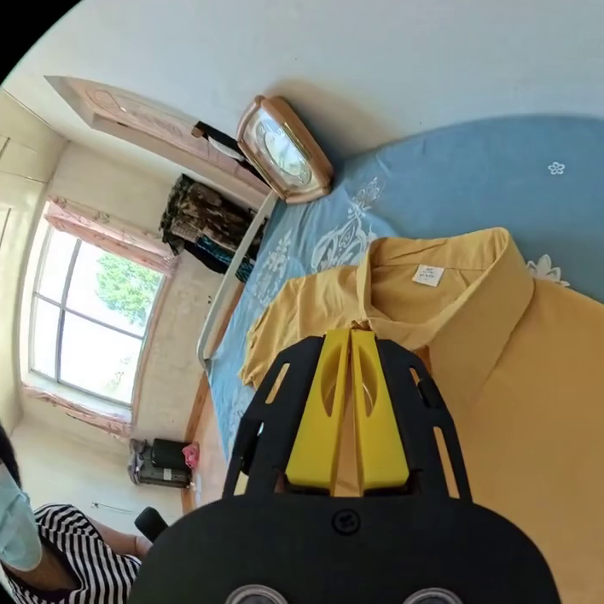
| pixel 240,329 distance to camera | 0.983m |
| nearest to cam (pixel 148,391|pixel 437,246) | pixel 437,246 |
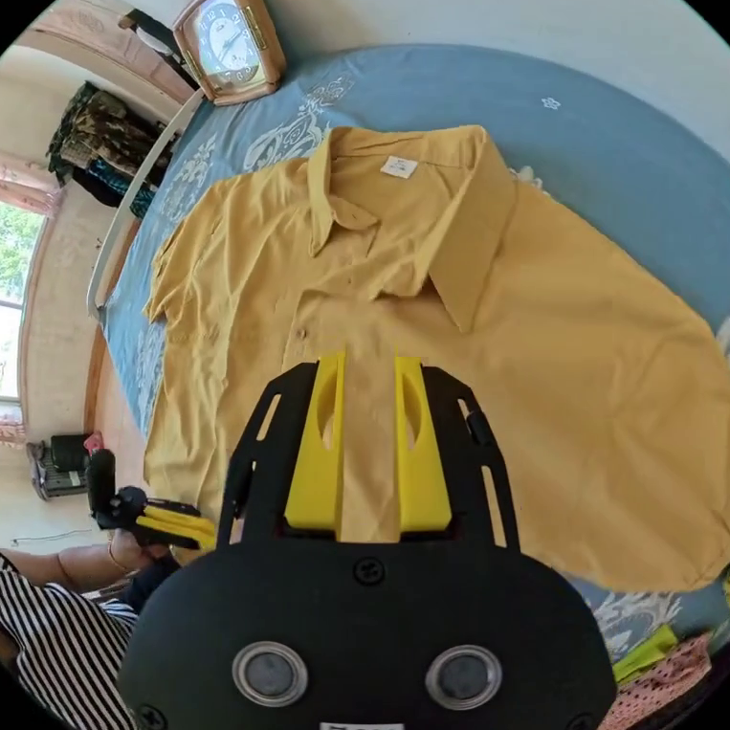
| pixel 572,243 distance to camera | 0.205m |
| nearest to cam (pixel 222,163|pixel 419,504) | pixel 419,504 |
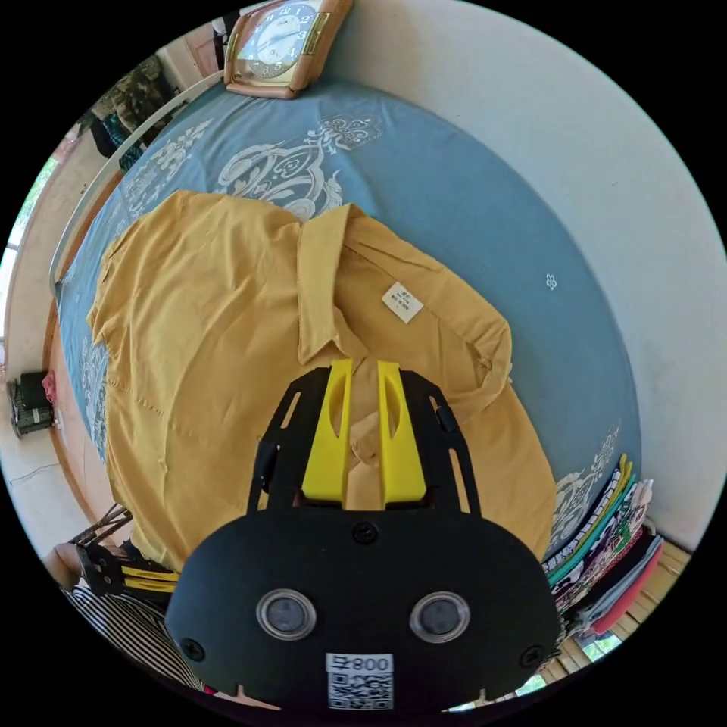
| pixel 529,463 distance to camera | 0.248m |
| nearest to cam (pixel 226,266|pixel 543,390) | pixel 226,266 |
